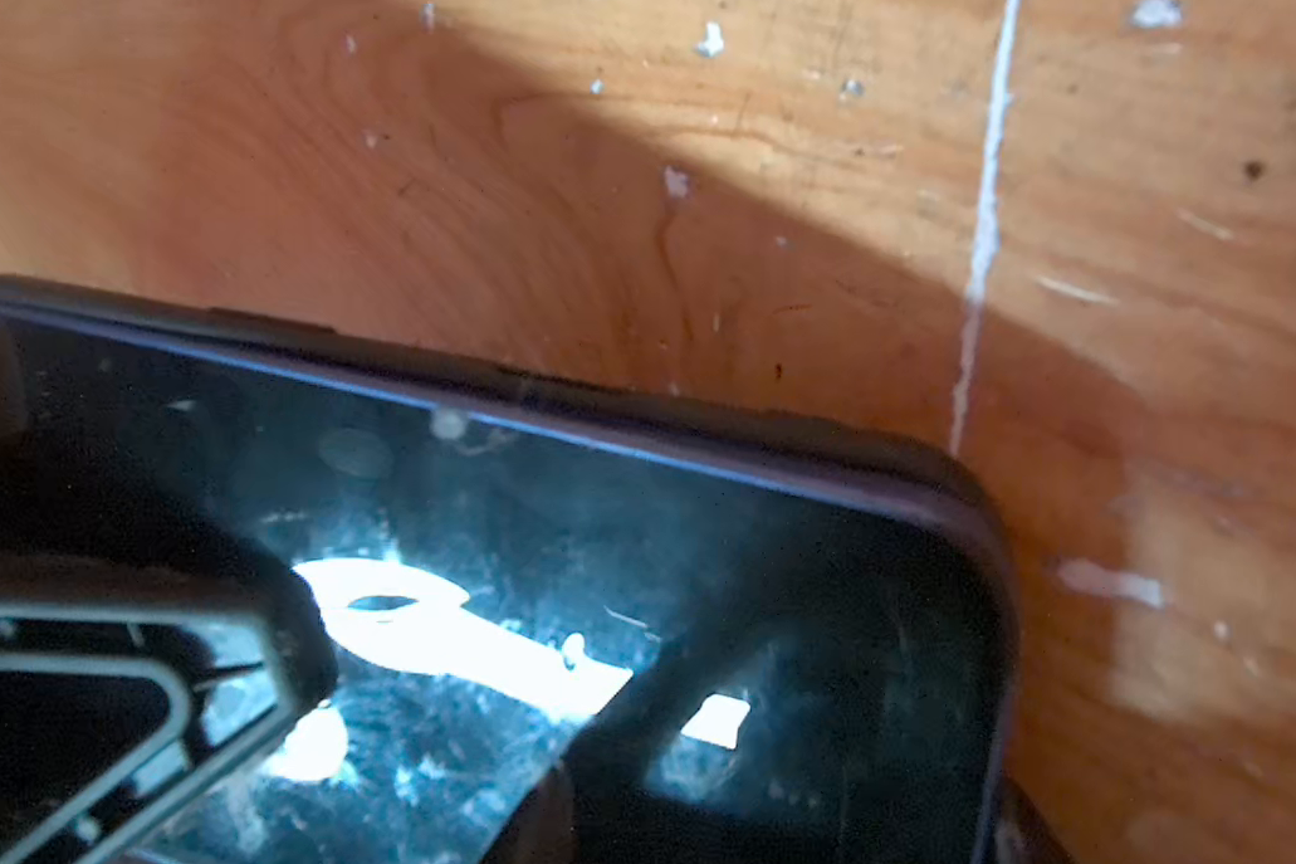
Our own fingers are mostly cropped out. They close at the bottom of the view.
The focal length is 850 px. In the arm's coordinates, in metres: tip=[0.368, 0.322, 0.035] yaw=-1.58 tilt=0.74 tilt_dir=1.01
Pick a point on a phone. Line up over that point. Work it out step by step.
Phone: pixel (639, 657)
Where the gripper would land: (764, 824)
Error right in the image ≈ -0.013 m
Error up in the image ≈ 0.017 m
Image right, in the arm's axes = (cos(yaw), sin(yaw)) = (cos(-1.58), sin(-1.58)) = (-0.009, -1.000)
Image up, in the arm's axes = (-sin(yaw), cos(yaw)) = (1.000, -0.009)
Move = error right · image right + error up · image up = -0.013 · (-0.009, -1.000) + 0.017 · (1.000, -0.009) = (0.017, 0.013) m
New position = tip + move = (0.368, 0.322) + (0.017, 0.013) = (0.385, 0.335) m
Distance to move = √(0.017² + 0.013²) = 0.021 m
Lined up before moving (within 0.02 m)? 0.021 ≥ 0.02, so no
